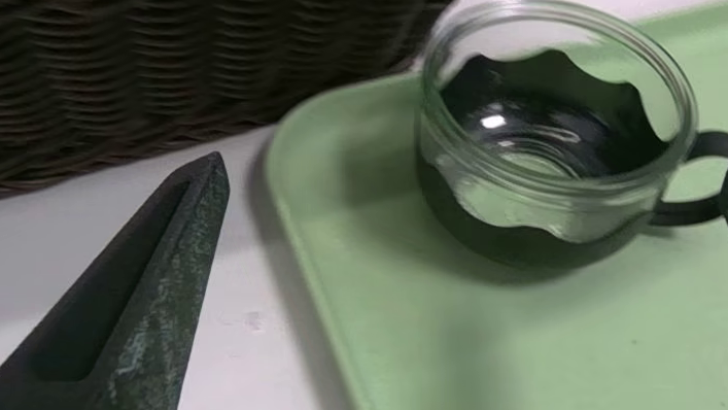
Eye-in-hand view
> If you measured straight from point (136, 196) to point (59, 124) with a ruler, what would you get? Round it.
That's roughly 3 cm.
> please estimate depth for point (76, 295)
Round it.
About 9 cm from the camera.
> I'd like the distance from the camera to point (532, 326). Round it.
Point (532, 326) sits about 19 cm away.
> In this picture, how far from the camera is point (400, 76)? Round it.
About 24 cm from the camera.
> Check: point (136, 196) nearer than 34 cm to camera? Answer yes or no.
yes
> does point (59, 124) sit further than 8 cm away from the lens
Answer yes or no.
yes
